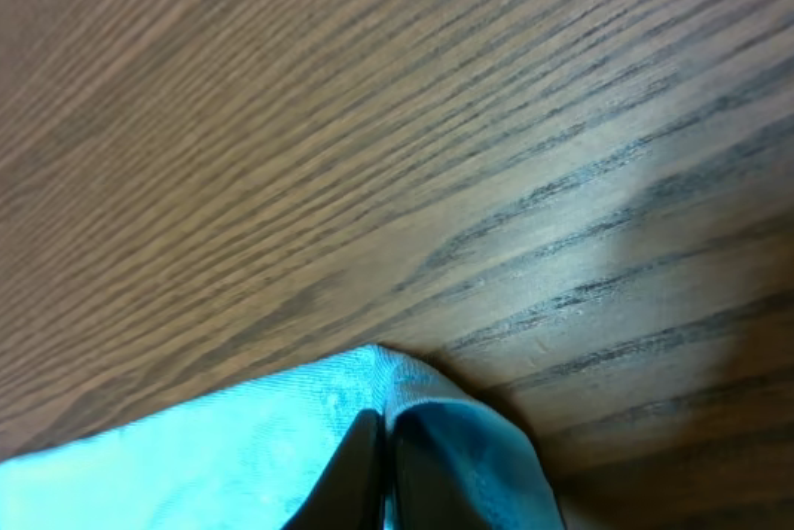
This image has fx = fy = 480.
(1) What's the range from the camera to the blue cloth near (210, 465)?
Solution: 13.7 centimeters
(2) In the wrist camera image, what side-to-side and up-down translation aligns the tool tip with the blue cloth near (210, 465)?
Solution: Left 5.0 centimeters, down 3.9 centimeters
